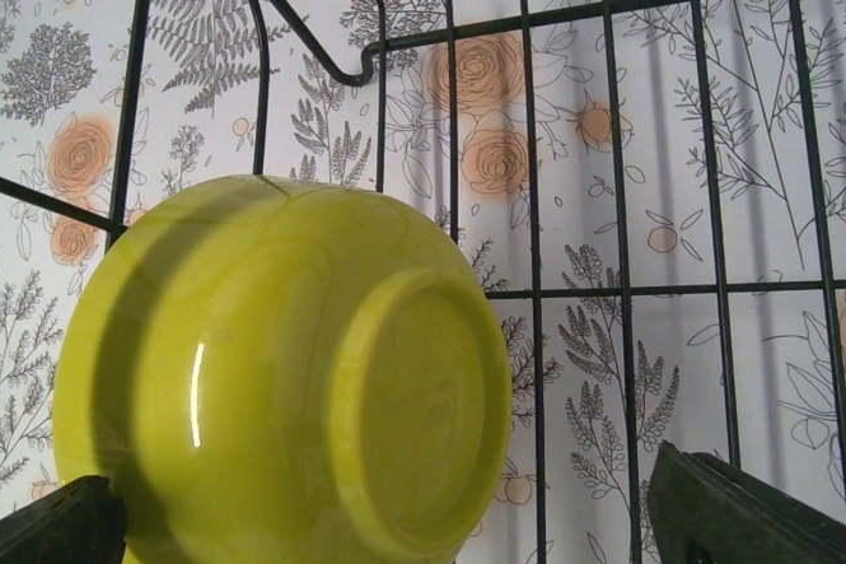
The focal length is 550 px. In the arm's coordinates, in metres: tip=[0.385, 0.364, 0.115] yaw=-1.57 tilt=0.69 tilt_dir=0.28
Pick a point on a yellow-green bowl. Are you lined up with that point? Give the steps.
Yellow-green bowl: at (276, 395)
Going straight down, the gripper lands at: (383, 504)
Gap right in the picture ≈ -0.014 m
Gap up in the picture ≈ 0.018 m
Picture right, in the arm's axes = (cos(yaw), sin(yaw)) = (cos(-1.57), sin(-1.57)) = (0.001, -1.000)
Picture up, in the arm's axes = (-sin(yaw), cos(yaw)) = (1.000, 0.001)
Move = gap right × picture right + gap up × picture up = -0.014 × (0.001, -1.000) + 0.018 × (1.000, 0.001) = (0.018, 0.014) m
Target = tip + move = (0.385, 0.364) + (0.018, 0.014) = (0.403, 0.378) m
Length of the move = √(0.018² + 0.014²) = 0.023 m
Lined up (within 0.02 m)? 0.023 ≥ 0.02, so no
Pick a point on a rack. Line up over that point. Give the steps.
Rack: at (616, 292)
Going straight down, the gripper lands at: (383, 504)
Gap right in the picture ≈ 0.058 m
Gap up in the picture ≈ 0.059 m
Picture right, in the arm's axes = (cos(yaw), sin(yaw)) = (cos(-1.57), sin(-1.57)) = (0.001, -1.000)
Picture up, in the arm's axes = (-sin(yaw), cos(yaw)) = (1.000, 0.001)
Move = gap right × picture right + gap up × picture up = 0.058 × (0.001, -1.000) + 0.059 × (1.000, 0.001) = (0.059, -0.058) m
Target = tip + move = (0.385, 0.364) + (0.059, -0.058) = (0.444, 0.306) m
Length of the move = √(0.059² + (-0.058)²) = 0.083 m
Lined up to begin with (within 0.02 m)? 0.083 ≥ 0.02, so no
